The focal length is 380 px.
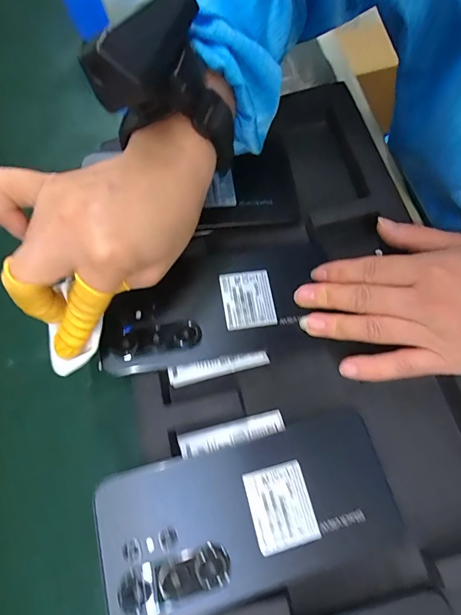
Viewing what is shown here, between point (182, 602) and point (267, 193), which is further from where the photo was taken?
point (267, 193)

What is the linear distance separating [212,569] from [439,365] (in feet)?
0.564

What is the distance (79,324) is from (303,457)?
15.4 centimetres

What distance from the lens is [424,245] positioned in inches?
9.77

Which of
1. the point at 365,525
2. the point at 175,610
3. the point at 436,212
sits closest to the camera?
the point at 175,610

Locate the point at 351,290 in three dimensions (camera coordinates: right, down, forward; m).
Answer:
(0.079, -0.011, 0.245)

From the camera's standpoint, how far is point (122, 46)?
173 millimetres

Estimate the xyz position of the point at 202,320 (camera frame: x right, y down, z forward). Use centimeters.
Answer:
(-1.9, 0.9, 26.2)

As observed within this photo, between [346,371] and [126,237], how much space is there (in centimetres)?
15.3

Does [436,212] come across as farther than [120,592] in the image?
Yes

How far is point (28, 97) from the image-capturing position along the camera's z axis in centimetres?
38.1

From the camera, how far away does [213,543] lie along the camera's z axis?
209 millimetres

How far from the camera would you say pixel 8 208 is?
196mm

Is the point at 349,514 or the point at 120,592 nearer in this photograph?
the point at 120,592

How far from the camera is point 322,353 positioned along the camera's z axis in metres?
0.266

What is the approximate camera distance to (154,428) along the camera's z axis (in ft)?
0.797

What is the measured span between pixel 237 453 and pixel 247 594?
0.071 metres

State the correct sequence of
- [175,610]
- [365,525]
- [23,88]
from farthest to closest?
[23,88]
[365,525]
[175,610]

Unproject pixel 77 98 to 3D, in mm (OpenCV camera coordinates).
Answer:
(-164, -224, 403)

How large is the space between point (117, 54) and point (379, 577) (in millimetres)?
301

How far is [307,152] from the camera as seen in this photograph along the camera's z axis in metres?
0.327

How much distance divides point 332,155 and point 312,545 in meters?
0.292

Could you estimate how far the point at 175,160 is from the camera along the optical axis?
21.2 centimetres
